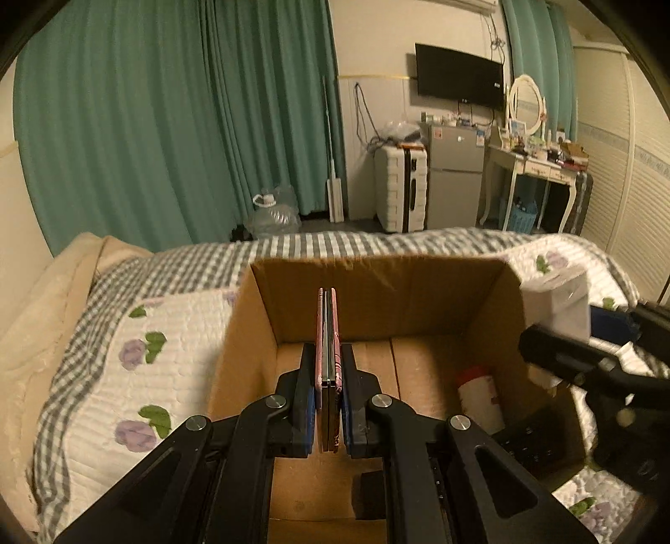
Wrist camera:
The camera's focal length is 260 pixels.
Question: Tell me how far into the scene pixel x=446, y=370 sits, measured from the camera.
A) 23 centimetres B) 12 centimetres
Answer: A)

Question: Distance between pixel x=492, y=132 and pixel x=339, y=90 please
A) 13 centimetres B) 57 centimetres C) 28 centimetres D) 119 centimetres
Answer: D)

Question: Tell me the distance between the camera and pixel x=255, y=71.
A) 294 centimetres B) 1324 centimetres C) 623 centimetres D) 138 centimetres
Answer: D)

Question: Pick the nearer of pixel x=277, y=233 and pixel x=439, y=324.
A) pixel x=439, y=324 B) pixel x=277, y=233
Answer: A)

Question: Calculate the distance from pixel x=421, y=357 to pixel x=446, y=370.
A) 3 centimetres B) 12 centimetres C) 23 centimetres D) 6 centimetres
Answer: A)

Question: Pixel x=492, y=132: less than 70 centimetres from camera?
A) No B) Yes
Answer: A)

Question: What's the depth to pixel x=339, y=90?
A) 231 centimetres B) 145 centimetres
Answer: B)

Question: Give the depth of pixel x=421, y=357 relative to the camera.
A) 12 centimetres B) 6 centimetres C) 24 centimetres D) 50 centimetres
Answer: C)

